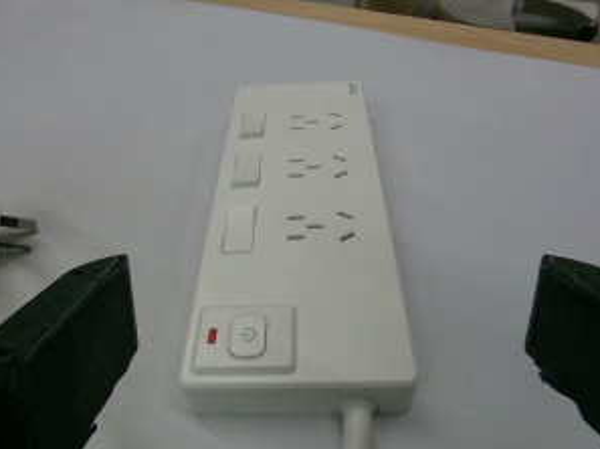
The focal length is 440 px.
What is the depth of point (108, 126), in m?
0.319
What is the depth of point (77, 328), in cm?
7.2
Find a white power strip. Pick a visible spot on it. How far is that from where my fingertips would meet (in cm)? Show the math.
Where the fingertips would meet: pixel (324, 268), depth: about 11.2 cm
White power strip: pixel (297, 340), depth: about 16.4 cm
Forward = object depth - fingertip depth = 16.4 - 11.2 = 5.2 cm
Right of the fingertips: about -0.6 cm
Down from the fingertips: about 3.0 cm
Distance = sqrt(forward^2 + right^2 + down^2) = sqrt(5.2^2 + (-0.6)^2 + 3.0^2) = 6.0 cm
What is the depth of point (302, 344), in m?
0.163
